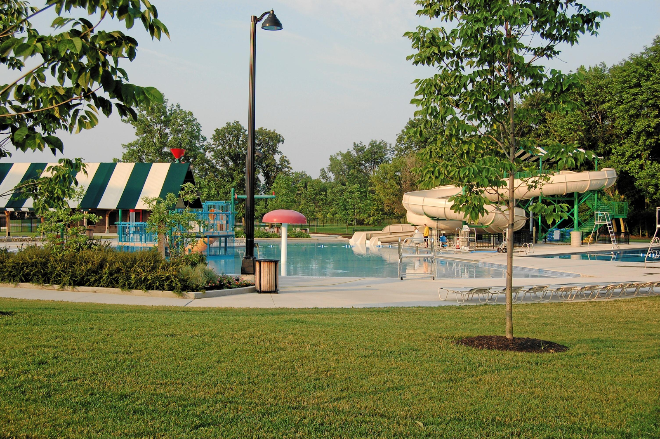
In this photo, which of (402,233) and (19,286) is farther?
(402,233)

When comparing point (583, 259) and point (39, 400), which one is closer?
point (39, 400)

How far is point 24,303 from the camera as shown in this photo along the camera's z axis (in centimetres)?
943

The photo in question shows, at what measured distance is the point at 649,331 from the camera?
317 inches

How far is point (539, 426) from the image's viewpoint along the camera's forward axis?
13.1ft

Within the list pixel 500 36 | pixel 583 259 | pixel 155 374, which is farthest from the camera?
pixel 583 259

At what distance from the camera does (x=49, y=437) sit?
3.54m

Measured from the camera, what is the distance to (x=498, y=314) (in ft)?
31.8

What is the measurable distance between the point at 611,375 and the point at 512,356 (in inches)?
43.1

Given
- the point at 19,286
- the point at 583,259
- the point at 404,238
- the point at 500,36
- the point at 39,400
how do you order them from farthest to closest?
the point at 404,238 > the point at 583,259 > the point at 19,286 > the point at 500,36 > the point at 39,400

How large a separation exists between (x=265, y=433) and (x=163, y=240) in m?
14.1

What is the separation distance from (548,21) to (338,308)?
21.3ft

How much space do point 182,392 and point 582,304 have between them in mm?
9752

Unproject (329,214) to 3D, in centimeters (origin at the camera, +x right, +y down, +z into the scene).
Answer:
(-7, -59, 5712)

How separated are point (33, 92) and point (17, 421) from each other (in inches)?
97.1

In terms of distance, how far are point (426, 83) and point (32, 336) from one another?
6.12m

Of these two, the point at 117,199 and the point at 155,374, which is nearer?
the point at 155,374

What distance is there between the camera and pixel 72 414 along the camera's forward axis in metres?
3.96

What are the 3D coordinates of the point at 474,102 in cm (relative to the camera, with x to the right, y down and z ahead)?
(201, -163, 690)

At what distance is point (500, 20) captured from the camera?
6234 millimetres

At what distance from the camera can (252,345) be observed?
252 inches

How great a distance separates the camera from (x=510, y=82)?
22.9 ft

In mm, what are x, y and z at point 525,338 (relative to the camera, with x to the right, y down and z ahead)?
(2794, 1702, 7098)
